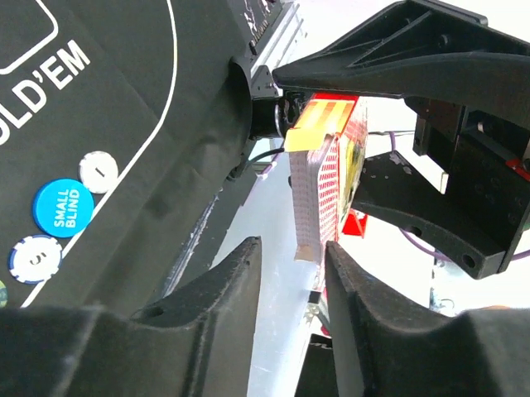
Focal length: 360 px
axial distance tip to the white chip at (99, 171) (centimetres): 15.3
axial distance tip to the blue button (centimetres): 10.8
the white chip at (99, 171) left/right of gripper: left
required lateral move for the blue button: left
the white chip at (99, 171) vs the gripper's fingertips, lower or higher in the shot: higher
